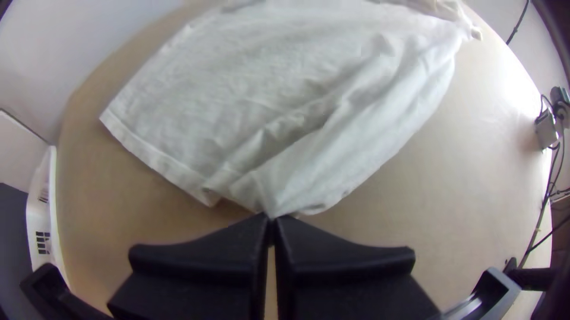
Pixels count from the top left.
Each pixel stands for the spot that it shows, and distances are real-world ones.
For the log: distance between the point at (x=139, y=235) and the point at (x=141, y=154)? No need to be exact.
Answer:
approximately 9 cm
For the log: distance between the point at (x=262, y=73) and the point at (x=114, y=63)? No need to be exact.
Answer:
approximately 36 cm
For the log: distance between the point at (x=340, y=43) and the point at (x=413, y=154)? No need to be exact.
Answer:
approximately 16 cm
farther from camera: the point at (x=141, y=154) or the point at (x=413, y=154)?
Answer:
the point at (x=141, y=154)
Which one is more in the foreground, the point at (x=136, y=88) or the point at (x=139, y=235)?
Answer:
the point at (x=139, y=235)
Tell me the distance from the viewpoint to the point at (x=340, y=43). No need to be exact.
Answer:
approximately 21 cm
